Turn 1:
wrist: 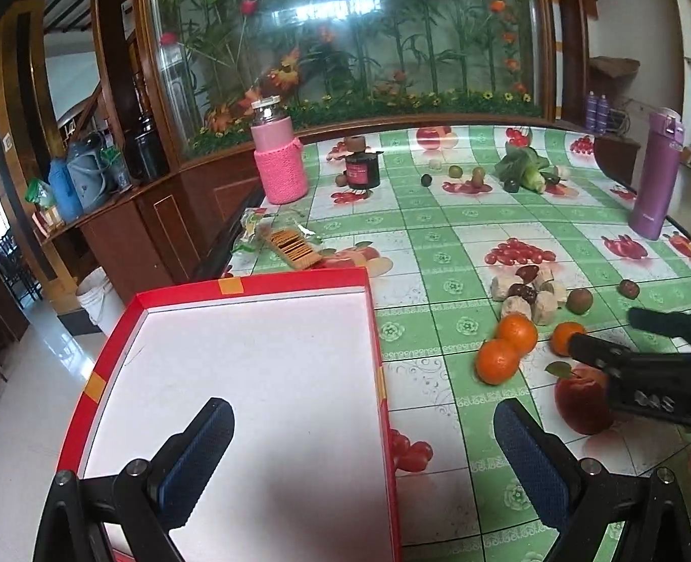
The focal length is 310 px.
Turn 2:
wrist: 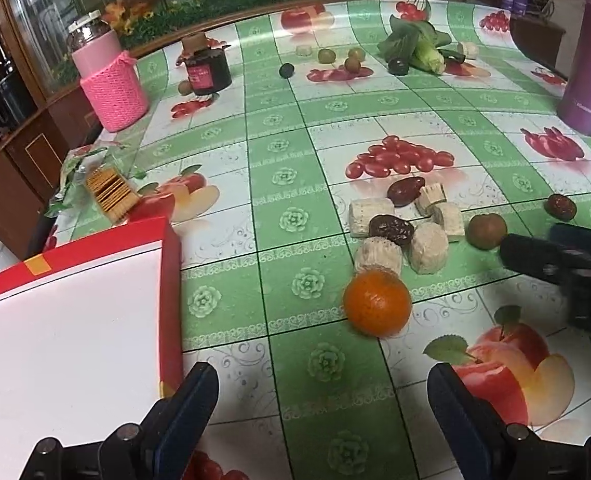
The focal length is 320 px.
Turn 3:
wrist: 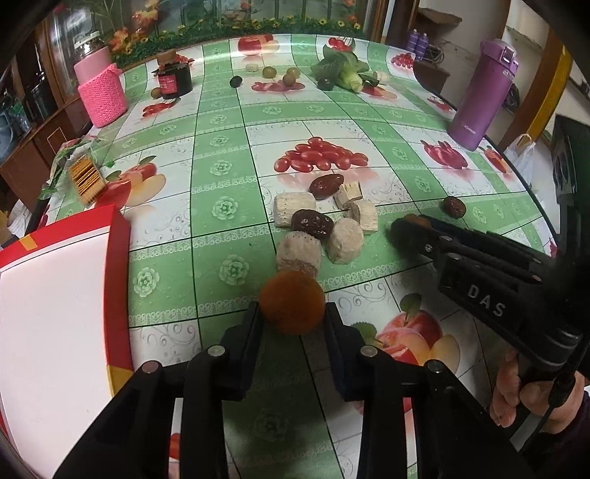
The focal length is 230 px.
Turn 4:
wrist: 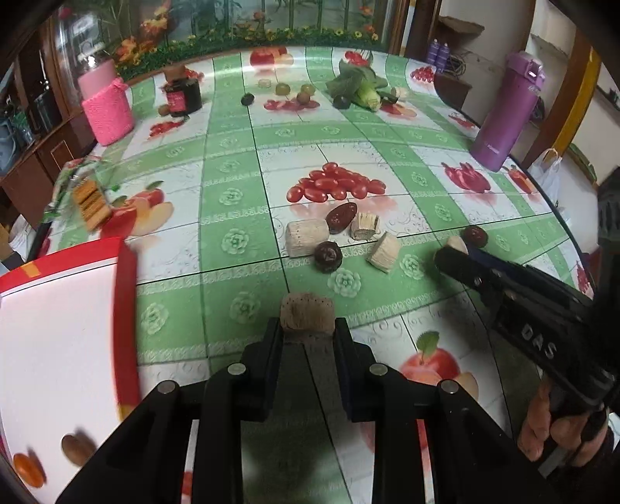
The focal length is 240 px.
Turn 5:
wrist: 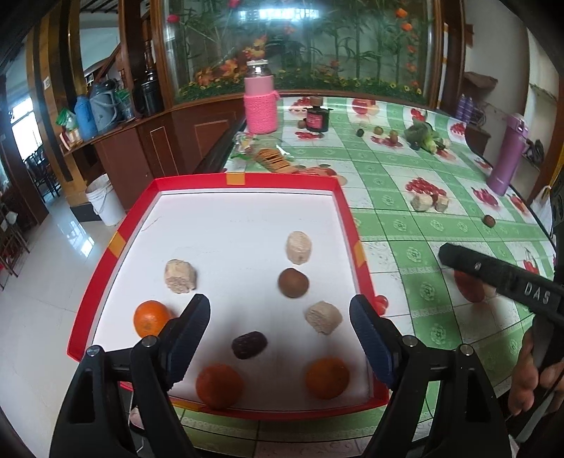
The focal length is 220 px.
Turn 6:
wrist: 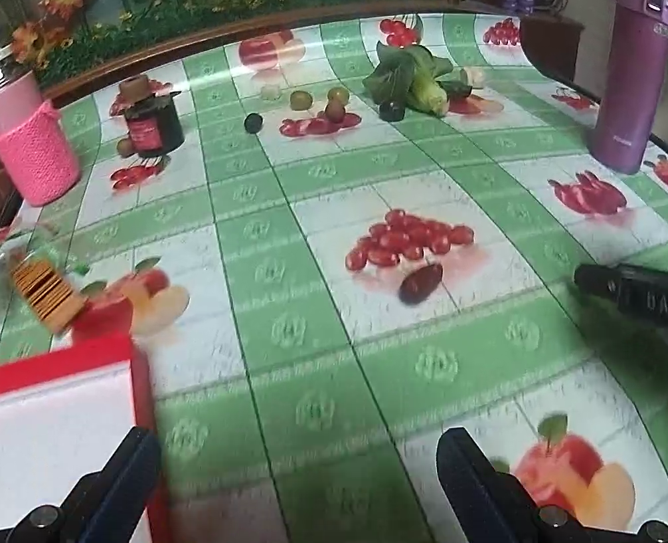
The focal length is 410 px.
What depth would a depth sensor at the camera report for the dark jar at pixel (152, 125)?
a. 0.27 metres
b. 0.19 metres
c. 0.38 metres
c
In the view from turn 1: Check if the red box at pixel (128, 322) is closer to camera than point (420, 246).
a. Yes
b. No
a
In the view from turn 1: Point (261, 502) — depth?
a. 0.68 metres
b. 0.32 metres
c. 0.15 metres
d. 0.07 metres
c
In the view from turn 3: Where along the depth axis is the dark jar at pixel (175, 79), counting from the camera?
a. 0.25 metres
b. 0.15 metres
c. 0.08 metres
a
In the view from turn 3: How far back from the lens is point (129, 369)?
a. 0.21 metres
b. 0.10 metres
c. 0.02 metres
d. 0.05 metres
b
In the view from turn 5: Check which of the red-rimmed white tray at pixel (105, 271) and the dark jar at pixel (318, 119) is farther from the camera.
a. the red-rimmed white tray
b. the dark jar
b
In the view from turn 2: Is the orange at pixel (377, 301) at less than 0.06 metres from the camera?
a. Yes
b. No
b
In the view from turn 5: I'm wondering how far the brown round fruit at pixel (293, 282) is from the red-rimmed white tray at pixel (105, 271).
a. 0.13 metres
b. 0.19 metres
b
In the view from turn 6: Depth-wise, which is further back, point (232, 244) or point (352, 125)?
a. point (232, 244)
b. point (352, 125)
b
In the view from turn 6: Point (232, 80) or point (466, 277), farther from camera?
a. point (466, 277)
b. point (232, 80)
b
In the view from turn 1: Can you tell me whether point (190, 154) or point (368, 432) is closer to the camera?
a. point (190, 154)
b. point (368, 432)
b
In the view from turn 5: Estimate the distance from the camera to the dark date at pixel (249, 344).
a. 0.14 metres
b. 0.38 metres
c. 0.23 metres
a
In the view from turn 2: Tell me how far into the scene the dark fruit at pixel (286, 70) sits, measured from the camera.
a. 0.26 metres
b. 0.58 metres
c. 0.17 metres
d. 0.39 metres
d
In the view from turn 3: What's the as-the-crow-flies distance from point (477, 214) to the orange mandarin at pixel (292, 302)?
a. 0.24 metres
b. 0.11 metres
a
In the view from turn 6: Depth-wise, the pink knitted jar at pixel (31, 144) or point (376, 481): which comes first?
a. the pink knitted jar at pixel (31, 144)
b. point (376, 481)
b
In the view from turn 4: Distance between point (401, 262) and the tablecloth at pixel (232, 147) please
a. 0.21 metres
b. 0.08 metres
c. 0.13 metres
a
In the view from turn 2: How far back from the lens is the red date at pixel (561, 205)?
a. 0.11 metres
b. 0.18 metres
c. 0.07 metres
b
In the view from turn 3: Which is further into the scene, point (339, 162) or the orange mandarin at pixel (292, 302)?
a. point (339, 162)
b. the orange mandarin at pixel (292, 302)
a
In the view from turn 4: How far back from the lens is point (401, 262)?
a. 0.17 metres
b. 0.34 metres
a
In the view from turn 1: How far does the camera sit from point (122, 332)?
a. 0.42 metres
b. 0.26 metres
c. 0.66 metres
b
